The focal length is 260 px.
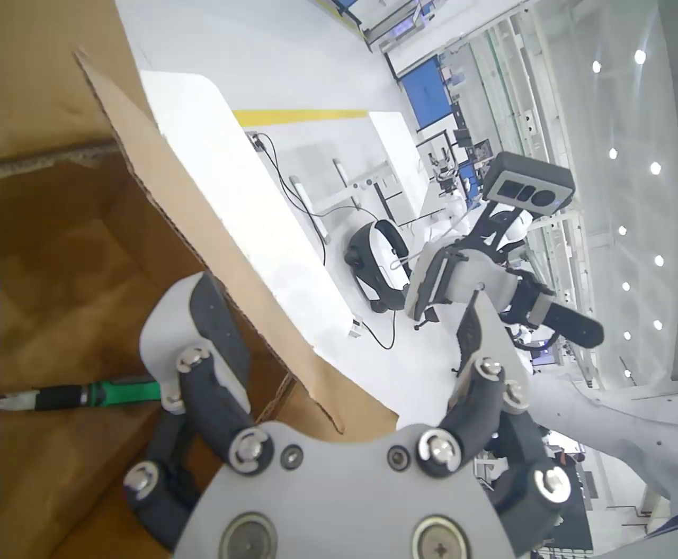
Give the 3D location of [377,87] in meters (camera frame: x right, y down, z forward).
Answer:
(0.528, -3.187, 4.100)

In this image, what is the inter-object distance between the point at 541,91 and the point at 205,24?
24.865ft

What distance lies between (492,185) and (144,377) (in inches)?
15.80

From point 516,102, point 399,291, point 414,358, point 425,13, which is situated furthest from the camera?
point 516,102

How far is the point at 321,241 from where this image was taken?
5.763 feet

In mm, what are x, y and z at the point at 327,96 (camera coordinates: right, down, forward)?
(-183, -1815, 2451)

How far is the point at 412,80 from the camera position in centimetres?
563.8

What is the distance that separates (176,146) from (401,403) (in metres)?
2.254

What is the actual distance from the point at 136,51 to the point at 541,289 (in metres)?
1.611

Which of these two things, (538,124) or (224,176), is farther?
(538,124)

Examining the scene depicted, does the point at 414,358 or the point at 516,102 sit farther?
the point at 516,102

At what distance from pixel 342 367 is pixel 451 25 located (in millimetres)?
6734

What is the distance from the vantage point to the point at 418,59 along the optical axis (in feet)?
17.007

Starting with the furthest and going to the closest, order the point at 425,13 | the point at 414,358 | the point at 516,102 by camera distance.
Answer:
the point at 516,102 → the point at 425,13 → the point at 414,358

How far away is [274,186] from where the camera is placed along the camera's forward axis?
0.512 metres

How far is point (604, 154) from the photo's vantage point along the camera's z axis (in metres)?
5.574

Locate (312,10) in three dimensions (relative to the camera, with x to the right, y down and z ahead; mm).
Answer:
(-376, -3036, 2656)

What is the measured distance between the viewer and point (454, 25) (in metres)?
4.639

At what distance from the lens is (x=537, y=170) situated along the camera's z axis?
20.3 cm

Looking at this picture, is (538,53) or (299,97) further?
(538,53)

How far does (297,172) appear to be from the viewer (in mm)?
1728

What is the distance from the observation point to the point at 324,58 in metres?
2.631

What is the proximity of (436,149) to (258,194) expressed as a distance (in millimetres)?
2394
